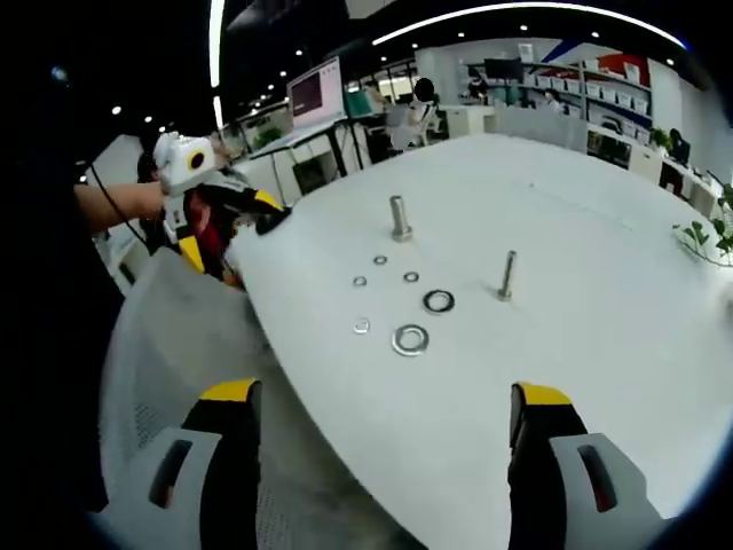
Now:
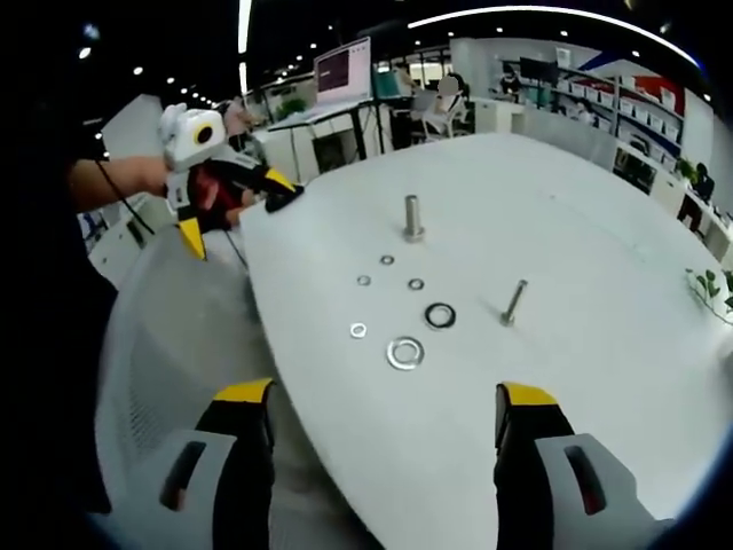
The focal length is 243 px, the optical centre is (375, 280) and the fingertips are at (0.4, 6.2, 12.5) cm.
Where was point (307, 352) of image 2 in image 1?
[312, 352]
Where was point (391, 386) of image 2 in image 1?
[398, 373]
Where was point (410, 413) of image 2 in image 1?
[421, 397]
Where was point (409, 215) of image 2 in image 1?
[396, 216]
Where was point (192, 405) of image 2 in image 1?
[186, 407]
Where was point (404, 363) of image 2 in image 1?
[409, 350]
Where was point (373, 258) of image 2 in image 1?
[367, 260]
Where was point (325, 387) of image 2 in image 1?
[334, 384]
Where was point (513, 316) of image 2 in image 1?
[509, 291]
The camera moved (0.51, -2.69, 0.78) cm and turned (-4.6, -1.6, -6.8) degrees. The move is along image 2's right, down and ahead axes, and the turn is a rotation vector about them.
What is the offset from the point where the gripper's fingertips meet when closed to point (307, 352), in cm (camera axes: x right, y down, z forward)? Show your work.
In image 1: (312, 352)
Lens distortion: small
With the camera's turn undone = (312, 352) rotated by (4.6, 1.6, 6.8) degrees = (314, 324)
Disparity in y = 324 - 352 = -28 px
Pixels from centre = 324 - 280 = 44 px
Depth = (focal length * move down - pixels from centre * move ahead) / disparity = (243 * (-2.69) - 44 * 0.78) / (-28) = (-653.67 - 34.32) / (-28) = -687.99 / (-28) = 24.6 cm
Right of the camera: about -7.3 cm
Down from the camera: about 7.7 cm
From the fingertips = (right, down, depth) - fingertips = (-7.3, 7.7, 24.6) - (0.4, 6.2, 12.5) = (-7.7, 1.5, 12.1) cm
If I closed now, would that point be between the fingertips? no
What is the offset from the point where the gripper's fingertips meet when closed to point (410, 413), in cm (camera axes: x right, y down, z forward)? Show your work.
In image 1: (421, 397)
Lens distortion: too large to triangulate
Depth by eye: about 18.7 cm
Right of the camera: about 3.1 cm
Down from the camera: about 11.5 cm
From the fingertips = (right, down, depth) - fingertips = (3.1, 11.5, 18.7) - (0.4, 6.2, 12.5) = (2.7, 5.3, 6.2) cm
If I closed now, would that point be between the fingertips? no
